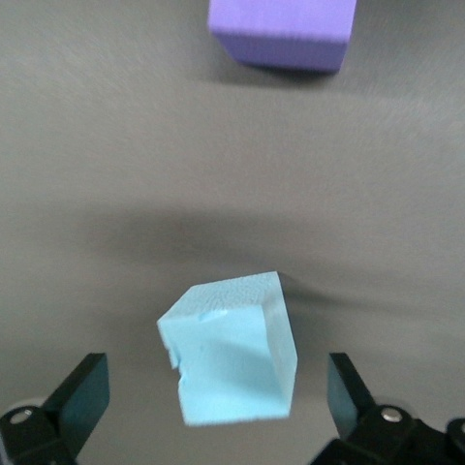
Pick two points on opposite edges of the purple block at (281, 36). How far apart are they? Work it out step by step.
Actual span ≈ 6.1 cm
Edges: (215, 36), (350, 36)
Span in the image = 350 - 215 = 135 px
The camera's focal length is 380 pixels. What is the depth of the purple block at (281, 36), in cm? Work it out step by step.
Depth = focal length × actual span / span in the image = 380 × 6.1 / 135 = 17.2 cm
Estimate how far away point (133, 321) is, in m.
0.268
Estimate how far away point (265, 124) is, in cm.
22.5
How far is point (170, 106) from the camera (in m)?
0.235
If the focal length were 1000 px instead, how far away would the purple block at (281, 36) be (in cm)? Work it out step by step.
Depth = focal length × actual span / span in the image = 1000 × 6.1 / 135 = 45.2 cm
